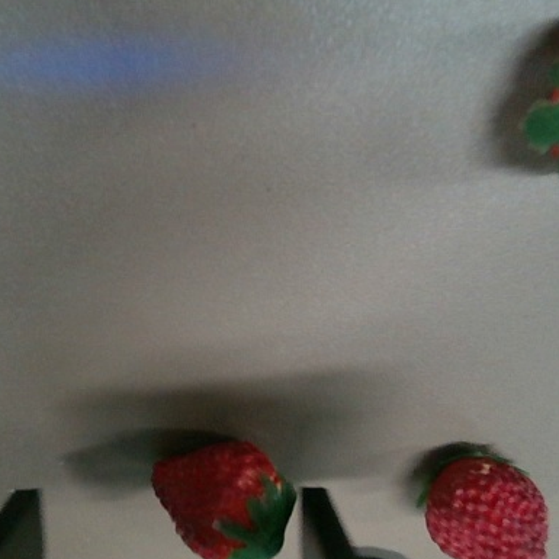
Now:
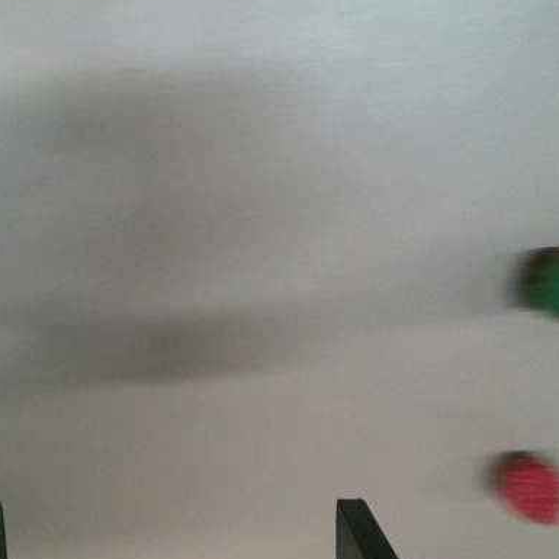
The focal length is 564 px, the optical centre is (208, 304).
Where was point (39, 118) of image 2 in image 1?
out of view
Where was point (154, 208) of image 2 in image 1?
out of view
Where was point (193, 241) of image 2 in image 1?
out of view
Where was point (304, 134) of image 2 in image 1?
out of view
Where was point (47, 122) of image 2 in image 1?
out of view
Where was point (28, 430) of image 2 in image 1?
out of view
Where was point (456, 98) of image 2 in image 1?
out of view
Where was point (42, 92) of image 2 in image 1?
out of view
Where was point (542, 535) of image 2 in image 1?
hidden
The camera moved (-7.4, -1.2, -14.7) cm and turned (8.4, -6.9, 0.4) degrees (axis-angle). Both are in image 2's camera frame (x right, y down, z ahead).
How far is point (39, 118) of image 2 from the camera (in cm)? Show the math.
Same point in image 1: out of view, so can't triangulate
Estimated depth ≈ 24.7 cm
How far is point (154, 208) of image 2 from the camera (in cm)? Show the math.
Same point in image 1: out of view, so can't triangulate
Estimated depth ≈ 25.9 cm
